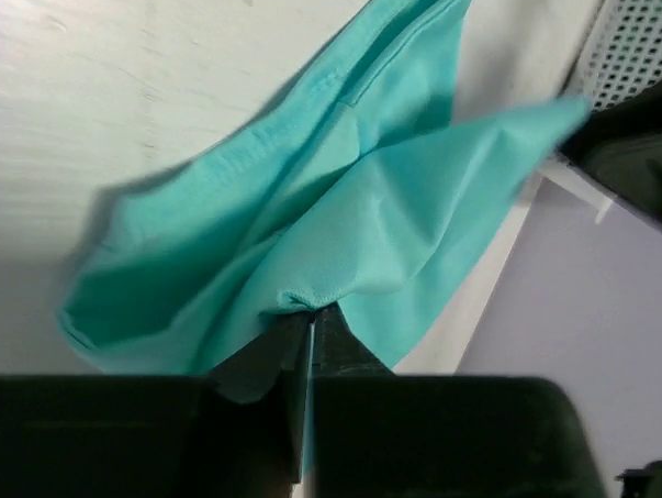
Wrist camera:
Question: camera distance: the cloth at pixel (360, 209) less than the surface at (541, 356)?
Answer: Yes.

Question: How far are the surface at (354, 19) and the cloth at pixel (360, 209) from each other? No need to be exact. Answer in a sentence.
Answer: A string stretched from the surface at (354, 19) to the cloth at pixel (360, 209) would measure 8 centimetres.

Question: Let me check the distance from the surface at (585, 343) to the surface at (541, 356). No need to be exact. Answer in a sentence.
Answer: The 3D distance between the surface at (585, 343) and the surface at (541, 356) comes to 8 centimetres.

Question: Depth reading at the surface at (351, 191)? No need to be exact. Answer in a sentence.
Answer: The surface at (351, 191) has a depth from the camera of 18 centimetres.

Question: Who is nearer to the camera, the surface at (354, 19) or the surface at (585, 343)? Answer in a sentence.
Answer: In the depth comparison of the surface at (354, 19) and the surface at (585, 343), the closer one is the surface at (354, 19).

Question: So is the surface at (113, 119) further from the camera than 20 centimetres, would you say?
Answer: No.

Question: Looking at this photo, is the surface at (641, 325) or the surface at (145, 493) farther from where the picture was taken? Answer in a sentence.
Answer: Seen from the camera, of the surface at (641, 325) and the surface at (145, 493) the further one is the surface at (641, 325).

